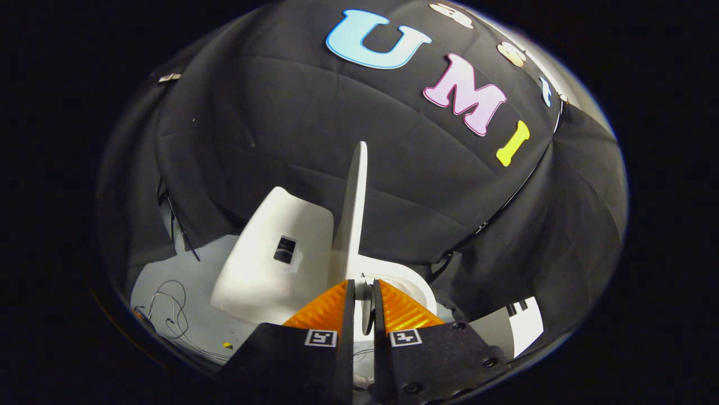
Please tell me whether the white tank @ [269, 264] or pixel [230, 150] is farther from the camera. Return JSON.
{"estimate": "pixel [230, 150]"}
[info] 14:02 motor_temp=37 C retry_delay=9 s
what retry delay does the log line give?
9 s
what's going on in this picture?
a gripper with orange fingers is in front of some white, smooth-looking objects, with a black cloth backdrop that has colorful letters on it.
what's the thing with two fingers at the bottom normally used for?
grabbing and holding things
